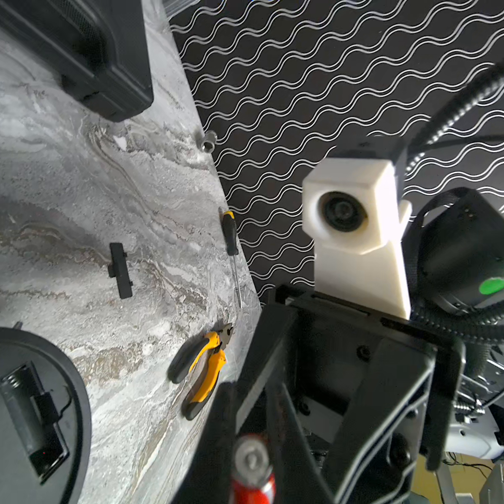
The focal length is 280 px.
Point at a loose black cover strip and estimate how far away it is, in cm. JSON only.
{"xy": [121, 276], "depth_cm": 29.6}
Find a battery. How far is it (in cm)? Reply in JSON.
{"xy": [253, 474], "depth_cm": 7.7}
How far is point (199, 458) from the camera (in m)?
0.064
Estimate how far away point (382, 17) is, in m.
0.553
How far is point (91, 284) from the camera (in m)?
0.263
